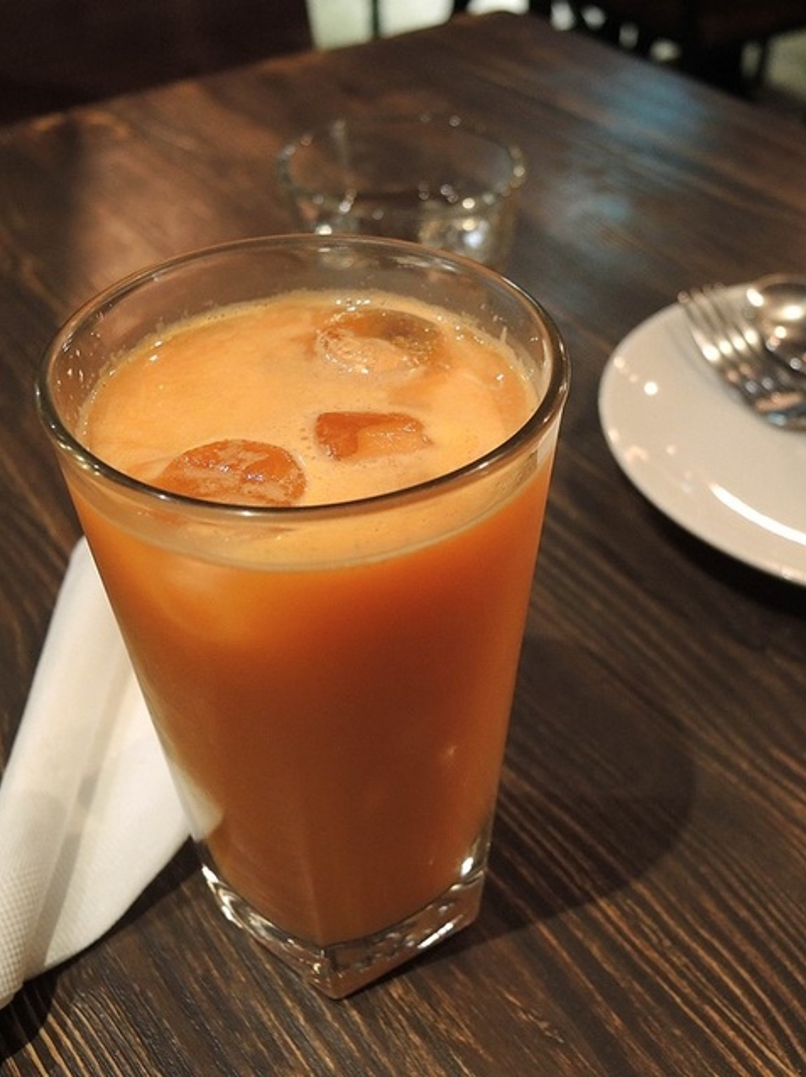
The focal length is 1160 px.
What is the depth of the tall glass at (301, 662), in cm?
23.9
